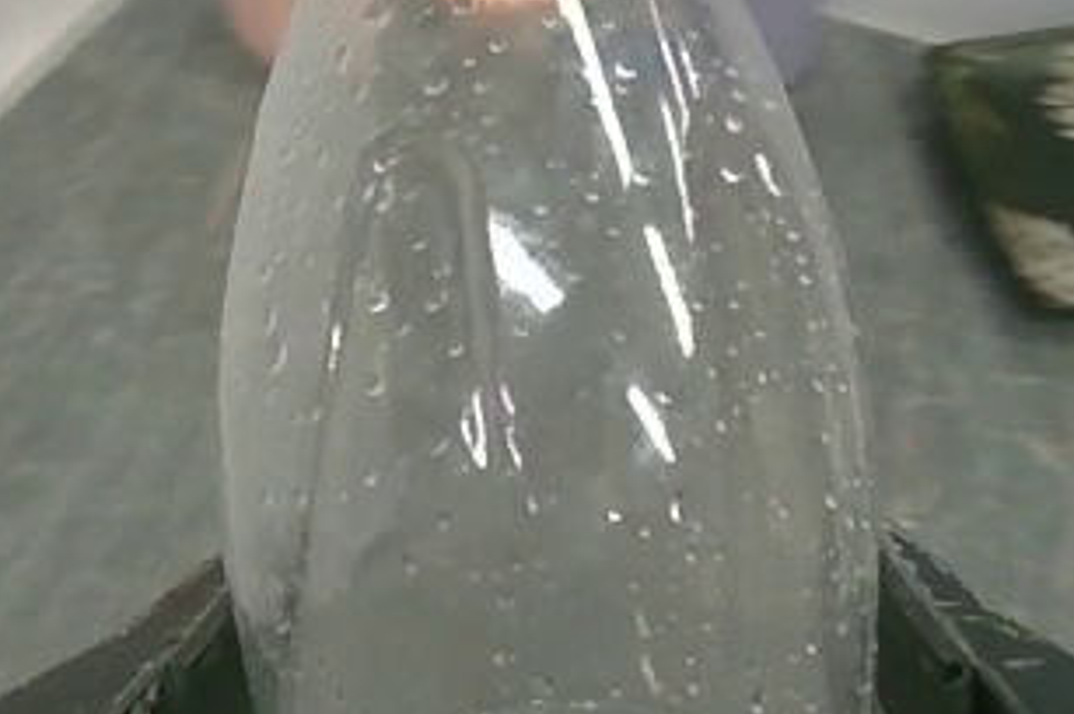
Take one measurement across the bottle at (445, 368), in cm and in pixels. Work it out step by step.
True size ~ 4.7 cm
Edge pixels: (223, 376), (853, 354)
Size in the image = sqrt((853 - 223)**2 + (376 - 354)**2) = 630 px
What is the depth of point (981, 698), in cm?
9.5
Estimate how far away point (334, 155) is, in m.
0.094
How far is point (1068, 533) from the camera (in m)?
0.578
